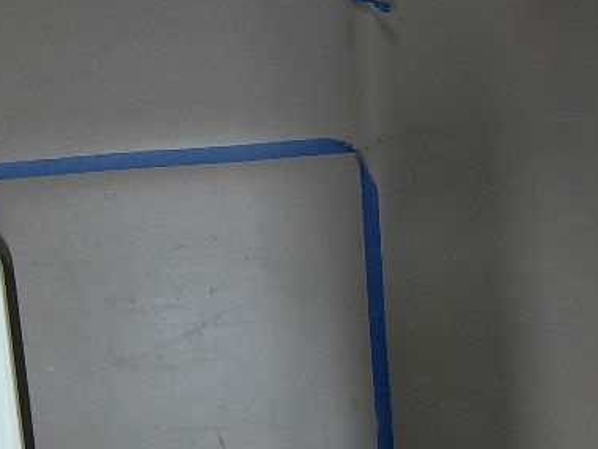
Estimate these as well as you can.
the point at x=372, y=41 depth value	43 cm
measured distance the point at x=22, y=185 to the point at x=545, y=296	33 cm
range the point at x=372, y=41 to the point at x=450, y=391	22 cm
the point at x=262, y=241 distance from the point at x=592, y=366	22 cm
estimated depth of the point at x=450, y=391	46 cm
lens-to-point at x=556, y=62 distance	43 cm
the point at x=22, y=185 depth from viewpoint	45 cm
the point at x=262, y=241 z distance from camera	45 cm
